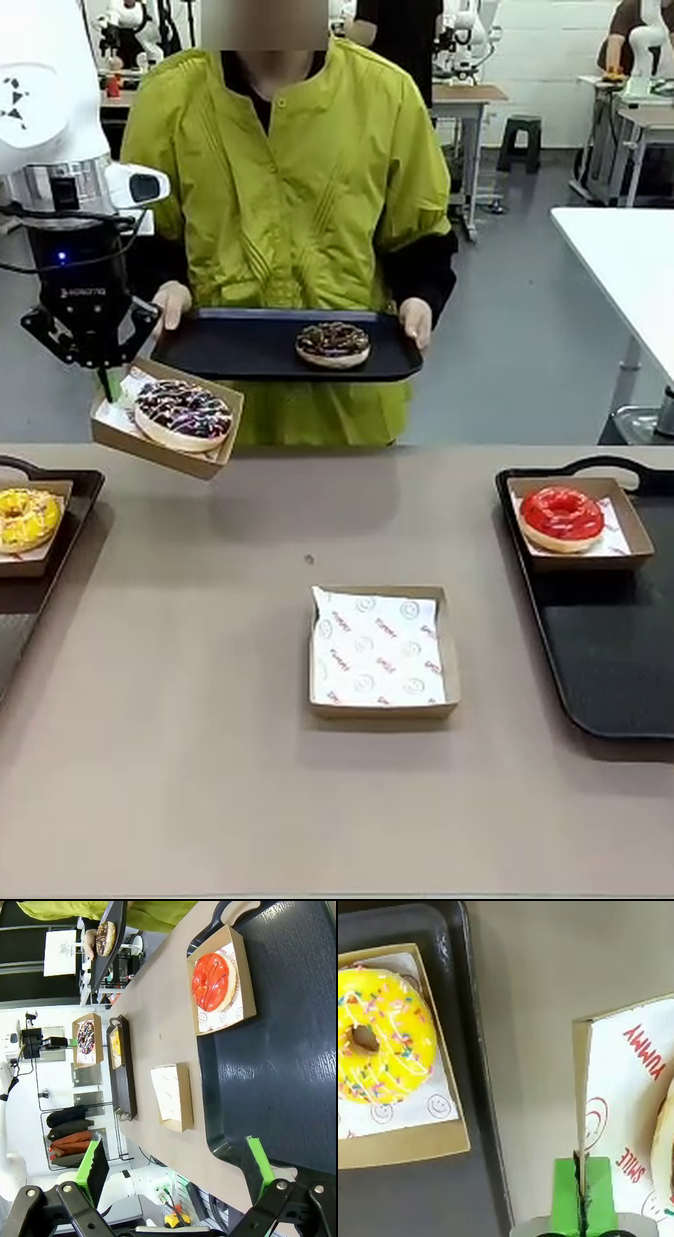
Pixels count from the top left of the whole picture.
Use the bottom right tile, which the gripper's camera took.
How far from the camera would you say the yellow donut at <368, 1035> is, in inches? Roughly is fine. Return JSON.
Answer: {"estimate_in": 12}
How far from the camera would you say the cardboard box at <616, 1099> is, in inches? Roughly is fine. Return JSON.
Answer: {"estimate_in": 6}
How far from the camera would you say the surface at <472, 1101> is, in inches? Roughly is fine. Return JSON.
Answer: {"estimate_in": 14}
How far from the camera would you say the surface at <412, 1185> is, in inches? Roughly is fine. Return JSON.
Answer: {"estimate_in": 16}
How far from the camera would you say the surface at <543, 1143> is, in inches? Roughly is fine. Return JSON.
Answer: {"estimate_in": 15}
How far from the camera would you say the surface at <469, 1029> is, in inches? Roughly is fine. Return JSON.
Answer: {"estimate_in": 13}
